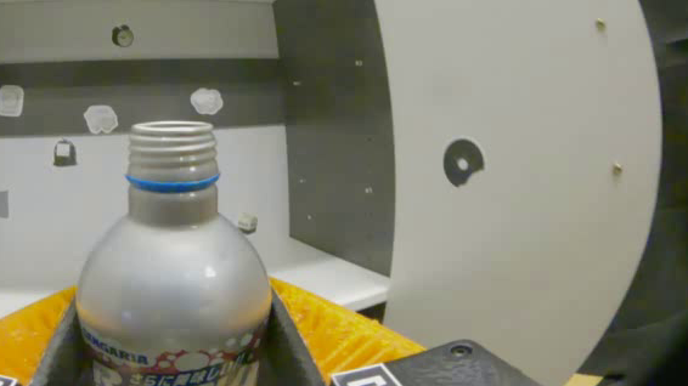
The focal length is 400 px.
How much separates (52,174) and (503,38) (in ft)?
1.735

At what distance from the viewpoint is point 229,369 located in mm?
102

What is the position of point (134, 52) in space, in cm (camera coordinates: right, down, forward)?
(-27.7, -21.5, 43.5)

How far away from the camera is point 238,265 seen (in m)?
0.104

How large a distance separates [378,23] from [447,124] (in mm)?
141

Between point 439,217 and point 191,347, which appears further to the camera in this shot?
point 439,217

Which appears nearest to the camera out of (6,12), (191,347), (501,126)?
(191,347)

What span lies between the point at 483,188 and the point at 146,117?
0.426 metres

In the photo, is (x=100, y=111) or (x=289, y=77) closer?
(x=100, y=111)

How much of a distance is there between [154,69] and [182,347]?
1.605ft

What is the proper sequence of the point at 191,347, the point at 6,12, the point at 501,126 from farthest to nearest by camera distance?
the point at 6,12
the point at 501,126
the point at 191,347

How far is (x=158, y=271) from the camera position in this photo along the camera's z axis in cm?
8.8

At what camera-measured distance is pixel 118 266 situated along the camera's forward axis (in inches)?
3.47

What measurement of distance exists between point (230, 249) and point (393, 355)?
63 millimetres

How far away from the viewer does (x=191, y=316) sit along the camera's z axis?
0.090 meters

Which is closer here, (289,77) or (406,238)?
(406,238)

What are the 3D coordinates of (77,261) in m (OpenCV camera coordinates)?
(-0.348, 0.127, 0.438)

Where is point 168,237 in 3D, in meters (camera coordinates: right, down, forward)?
(-0.044, 0.014, 0.093)

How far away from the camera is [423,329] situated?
36.5 centimetres

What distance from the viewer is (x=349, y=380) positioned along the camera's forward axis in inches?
3.52

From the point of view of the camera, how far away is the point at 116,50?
1.377ft

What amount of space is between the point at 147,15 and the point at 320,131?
12.17 inches

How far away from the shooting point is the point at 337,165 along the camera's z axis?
19.04 inches
